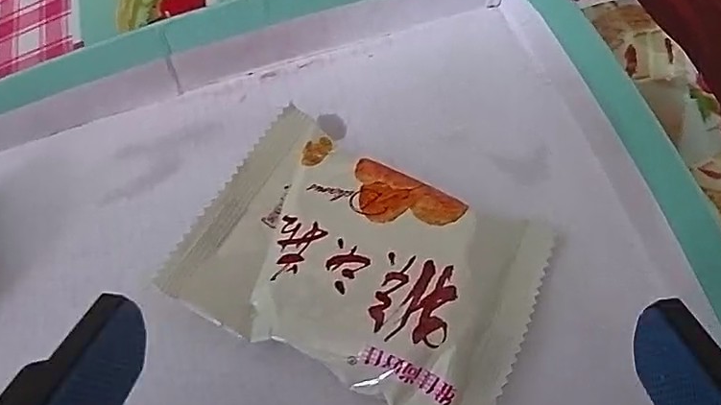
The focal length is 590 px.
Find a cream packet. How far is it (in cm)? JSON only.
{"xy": [372, 271], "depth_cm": 13.7}
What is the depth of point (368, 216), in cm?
14.5
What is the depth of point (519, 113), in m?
0.18
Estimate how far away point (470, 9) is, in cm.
20.9
